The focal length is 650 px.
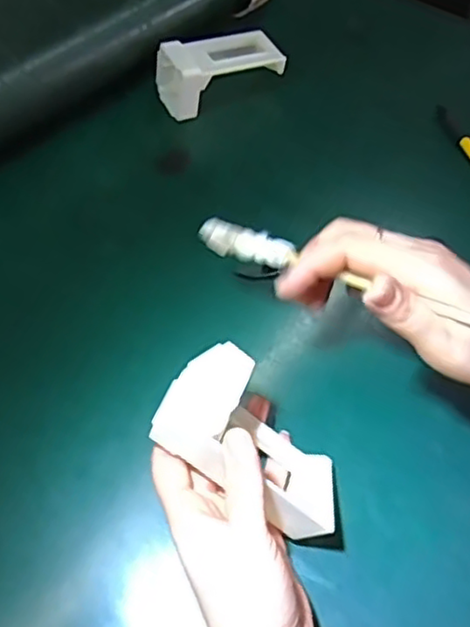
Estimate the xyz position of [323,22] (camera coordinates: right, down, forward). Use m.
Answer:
(0.091, -0.300, 0.647)

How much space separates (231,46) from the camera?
1.926 ft

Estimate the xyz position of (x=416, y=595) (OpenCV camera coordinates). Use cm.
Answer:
(10.2, 15.9, 38.8)

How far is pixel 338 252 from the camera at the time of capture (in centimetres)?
33.5

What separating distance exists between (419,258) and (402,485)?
15.7 centimetres

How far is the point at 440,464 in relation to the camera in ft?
1.384

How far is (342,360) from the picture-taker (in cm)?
46.7

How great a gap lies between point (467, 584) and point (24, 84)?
0.464 m

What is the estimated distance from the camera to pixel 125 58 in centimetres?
55.5

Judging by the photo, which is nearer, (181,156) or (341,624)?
(341,624)

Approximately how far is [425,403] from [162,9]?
0.402 meters

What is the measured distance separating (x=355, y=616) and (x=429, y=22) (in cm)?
56.6

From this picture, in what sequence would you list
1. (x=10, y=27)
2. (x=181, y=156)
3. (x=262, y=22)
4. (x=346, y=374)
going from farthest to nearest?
(x=262, y=22) → (x=181, y=156) → (x=10, y=27) → (x=346, y=374)

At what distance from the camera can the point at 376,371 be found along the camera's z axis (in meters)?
0.463

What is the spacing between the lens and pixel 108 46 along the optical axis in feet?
1.775

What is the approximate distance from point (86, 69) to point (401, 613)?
46.1cm

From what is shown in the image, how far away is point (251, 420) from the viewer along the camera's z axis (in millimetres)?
403

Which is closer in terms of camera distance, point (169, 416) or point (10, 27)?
point (169, 416)

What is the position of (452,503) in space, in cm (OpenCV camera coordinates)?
(13.1, 11.3, 40.9)

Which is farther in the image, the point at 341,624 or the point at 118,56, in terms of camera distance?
the point at 118,56

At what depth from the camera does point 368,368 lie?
465 millimetres

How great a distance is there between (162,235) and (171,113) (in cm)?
12.4

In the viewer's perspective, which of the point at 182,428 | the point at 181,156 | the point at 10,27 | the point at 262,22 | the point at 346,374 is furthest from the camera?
the point at 262,22
